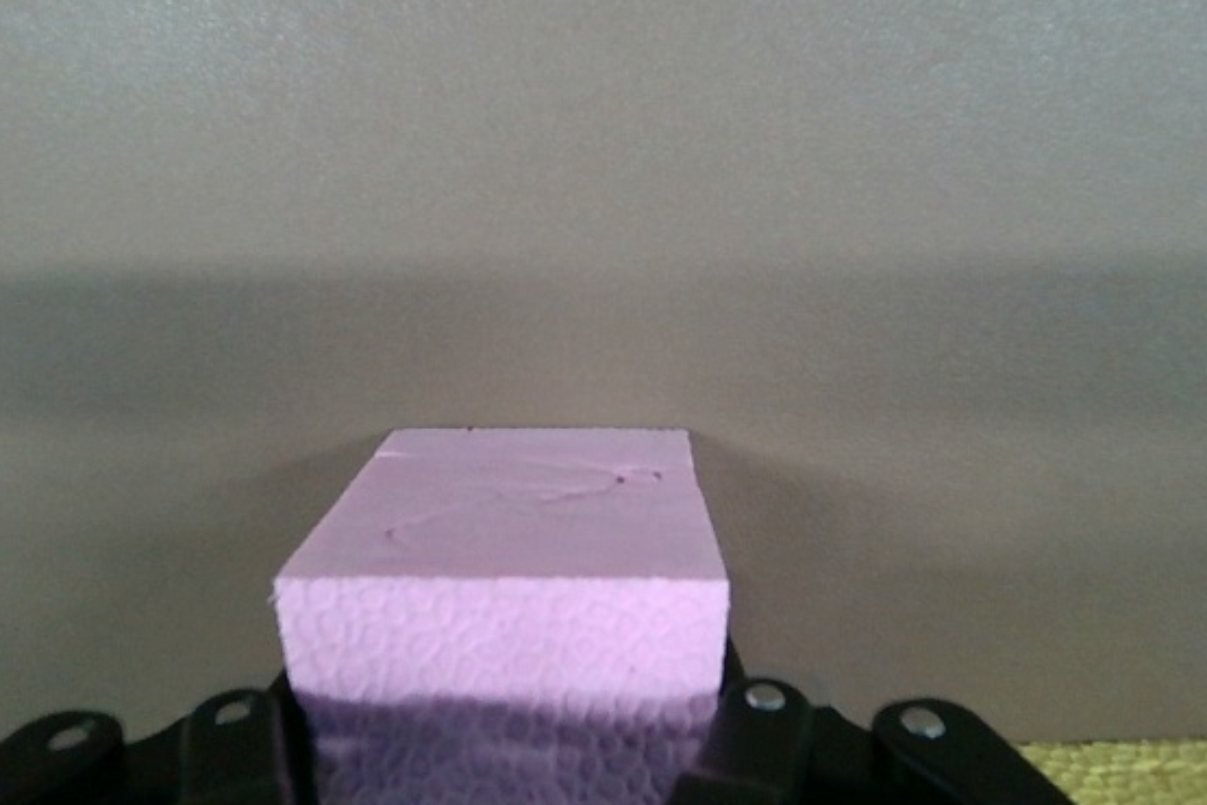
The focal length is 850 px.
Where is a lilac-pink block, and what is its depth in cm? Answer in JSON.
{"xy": [503, 610], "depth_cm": 11.2}
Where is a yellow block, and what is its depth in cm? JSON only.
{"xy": [1151, 782], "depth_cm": 16.7}
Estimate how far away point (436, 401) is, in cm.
17.2
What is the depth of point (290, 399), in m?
0.172
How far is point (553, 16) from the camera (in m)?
0.153
